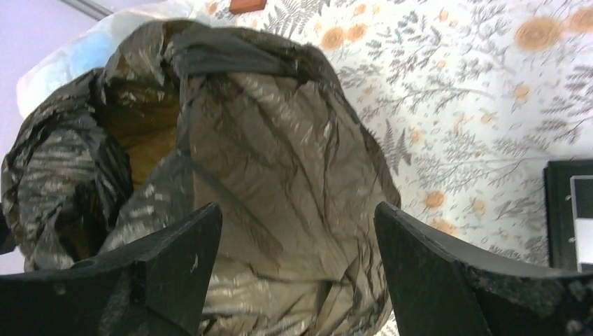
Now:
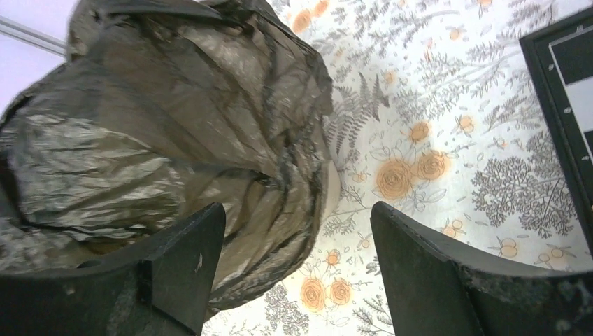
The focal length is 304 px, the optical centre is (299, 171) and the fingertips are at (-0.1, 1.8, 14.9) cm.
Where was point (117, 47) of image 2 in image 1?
[203, 132]
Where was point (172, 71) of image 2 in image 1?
[243, 146]
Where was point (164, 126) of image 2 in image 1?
[243, 220]
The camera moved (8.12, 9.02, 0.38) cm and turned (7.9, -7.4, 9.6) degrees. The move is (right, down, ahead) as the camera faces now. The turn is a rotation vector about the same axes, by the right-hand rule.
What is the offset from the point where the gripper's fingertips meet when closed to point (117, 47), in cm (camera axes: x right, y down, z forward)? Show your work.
Match in image 1: (203, 132)
Lens distortion: small
Without the rotation = (203, 132) rotated by (-7.9, 7.4, -9.6) degrees = (243, 187)
Parallax in y = 187 - 47 = 140 px
Pixels from centre = 187 - 171 = 16 px
Depth = (focal length × move down - pixels from centre × move ahead) / parallax = (304 × 9.02 - 16 × 0.38) / 140 = (2742.08 - 6.08) / 140 = 2736 / 140 = 19.5 cm
Right of the camera ≈ -11.9 cm
Down from the camera ≈ -8.0 cm
From the fingertips = (right, down, depth) - fingertips = (-11.9, -8.0, 19.5) - (-0.1, 1.8, 14.9) = (-11.8, -9.8, 4.6) cm
Between the fingers? no
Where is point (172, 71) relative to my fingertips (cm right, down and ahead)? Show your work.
Match in image 1: (243, 146)
Lens distortion: small
Without the rotation = (243, 146) rotated by (-7.9, 7.4, -9.6) degrees = (283, 194)
Parallax in y = 194 - 71 = 123 px
Pixels from centre = 194 - 171 = 23 px
Depth = (focal length × move down - pixels from centre × move ahead) / parallax = (304 × 9.02 - 23 × 0.38) / 123 = (2742.08 - 8.74) / 123 = 2733.34 / 123 = 22.2 cm
Right of the camera ≈ -9.4 cm
Down from the camera ≈ -7.4 cm
From the fingertips = (right, down, depth) - fingertips = (-9.4, -7.4, 22.2) - (-0.1, 1.8, 14.9) = (-9.3, -9.2, 7.3) cm
Between the fingers? no
